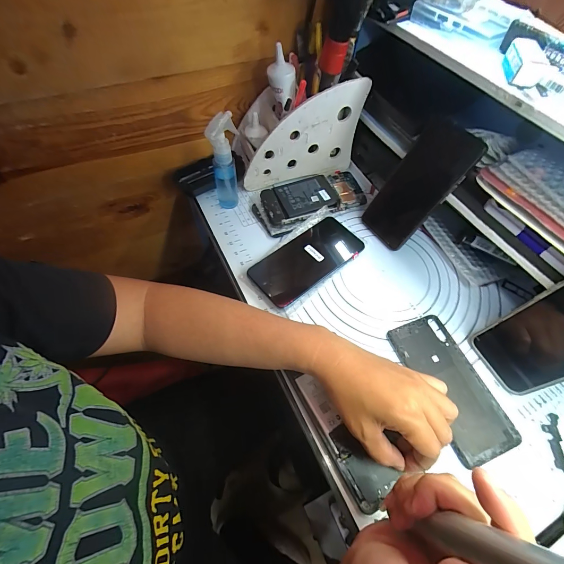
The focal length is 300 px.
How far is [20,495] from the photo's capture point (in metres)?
0.19

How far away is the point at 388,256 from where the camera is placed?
426 millimetres

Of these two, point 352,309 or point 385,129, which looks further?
point 385,129

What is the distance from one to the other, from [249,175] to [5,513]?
42.5cm

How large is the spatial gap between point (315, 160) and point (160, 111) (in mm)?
232

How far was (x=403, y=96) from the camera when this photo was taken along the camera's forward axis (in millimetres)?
393

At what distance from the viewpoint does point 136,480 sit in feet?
0.99

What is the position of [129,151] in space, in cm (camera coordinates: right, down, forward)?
(-21.7, -18.6, 42.7)

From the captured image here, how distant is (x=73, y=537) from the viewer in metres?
0.23

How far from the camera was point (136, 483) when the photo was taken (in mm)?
302

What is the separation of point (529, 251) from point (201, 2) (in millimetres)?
446

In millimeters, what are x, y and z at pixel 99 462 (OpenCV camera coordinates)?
(-165, 163, 271)

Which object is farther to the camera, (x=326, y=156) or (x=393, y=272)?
(x=326, y=156)

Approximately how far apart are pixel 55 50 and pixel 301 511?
3.517 feet

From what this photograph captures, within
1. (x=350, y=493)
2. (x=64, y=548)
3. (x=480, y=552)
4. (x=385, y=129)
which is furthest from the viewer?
(x=385, y=129)

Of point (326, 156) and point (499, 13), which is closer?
point (499, 13)

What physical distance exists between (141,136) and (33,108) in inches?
4.61

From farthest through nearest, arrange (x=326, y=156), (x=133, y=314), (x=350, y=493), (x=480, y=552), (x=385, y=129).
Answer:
(x=326, y=156) > (x=385, y=129) > (x=133, y=314) > (x=350, y=493) > (x=480, y=552)

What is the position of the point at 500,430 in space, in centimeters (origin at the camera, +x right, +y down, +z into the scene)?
(23.0, 15.6, 31.5)

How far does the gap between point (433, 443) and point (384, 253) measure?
0.25m

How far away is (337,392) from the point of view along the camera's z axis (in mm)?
275

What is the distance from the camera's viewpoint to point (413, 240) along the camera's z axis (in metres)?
0.43

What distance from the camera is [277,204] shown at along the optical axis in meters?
0.45
